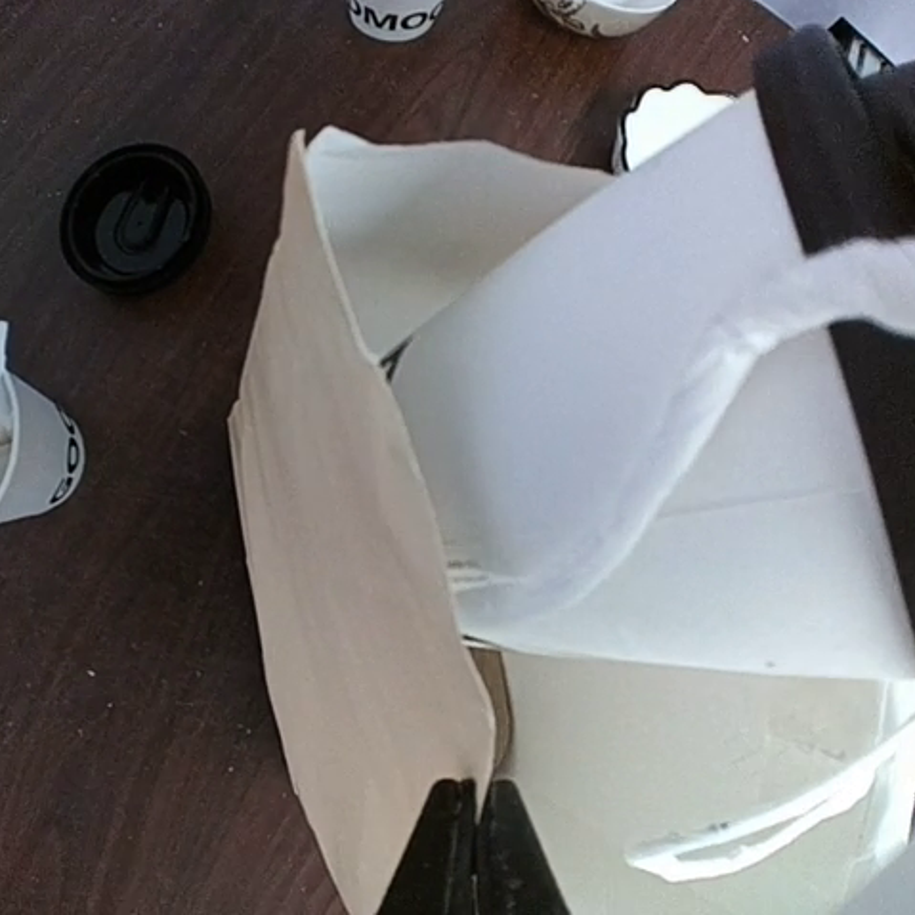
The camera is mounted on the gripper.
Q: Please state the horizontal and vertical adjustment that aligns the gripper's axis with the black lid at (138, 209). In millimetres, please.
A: 197 to the left; 97 up
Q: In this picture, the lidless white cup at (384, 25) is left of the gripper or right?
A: left
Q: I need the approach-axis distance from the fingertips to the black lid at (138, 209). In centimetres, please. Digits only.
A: 29.1
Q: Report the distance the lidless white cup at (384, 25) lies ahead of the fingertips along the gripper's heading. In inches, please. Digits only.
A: 15.1
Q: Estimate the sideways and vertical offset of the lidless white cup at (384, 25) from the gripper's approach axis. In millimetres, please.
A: 60 to the left; 214 up
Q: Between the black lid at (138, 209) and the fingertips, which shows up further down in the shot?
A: the fingertips
